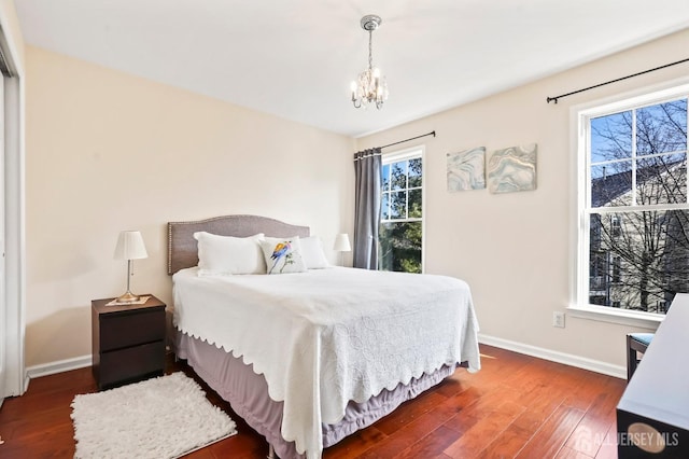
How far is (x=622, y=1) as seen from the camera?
6.60 feet

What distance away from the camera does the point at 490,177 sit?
3.31 meters

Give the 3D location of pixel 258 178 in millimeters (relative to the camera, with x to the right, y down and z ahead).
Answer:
(-977, -584, 3793)

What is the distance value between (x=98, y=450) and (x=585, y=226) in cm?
360

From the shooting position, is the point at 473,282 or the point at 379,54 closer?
the point at 379,54

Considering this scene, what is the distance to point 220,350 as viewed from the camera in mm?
2146

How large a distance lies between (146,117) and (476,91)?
3124mm

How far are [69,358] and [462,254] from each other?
364 cm

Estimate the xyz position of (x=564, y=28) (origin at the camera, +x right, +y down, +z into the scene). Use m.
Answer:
(1.51, -1.37, 2.27)

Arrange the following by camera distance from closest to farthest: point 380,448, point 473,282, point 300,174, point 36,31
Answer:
point 380,448
point 36,31
point 473,282
point 300,174

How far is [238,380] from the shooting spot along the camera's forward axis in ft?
6.32

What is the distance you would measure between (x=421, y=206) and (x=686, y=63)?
2.43 m

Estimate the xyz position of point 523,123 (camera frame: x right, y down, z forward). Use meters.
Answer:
(1.67, -0.99, 3.10)

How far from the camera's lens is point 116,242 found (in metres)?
2.82

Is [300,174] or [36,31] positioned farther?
[300,174]

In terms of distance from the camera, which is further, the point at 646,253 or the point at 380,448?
the point at 646,253

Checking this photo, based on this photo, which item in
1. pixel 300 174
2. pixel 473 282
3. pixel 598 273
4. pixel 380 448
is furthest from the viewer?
pixel 300 174

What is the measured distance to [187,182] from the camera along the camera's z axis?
3.25m

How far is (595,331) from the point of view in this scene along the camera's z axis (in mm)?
2652

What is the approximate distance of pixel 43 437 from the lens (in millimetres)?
1732

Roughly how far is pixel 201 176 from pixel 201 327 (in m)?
1.64

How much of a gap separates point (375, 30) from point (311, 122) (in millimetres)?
1997

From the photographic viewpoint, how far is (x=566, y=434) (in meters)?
1.79
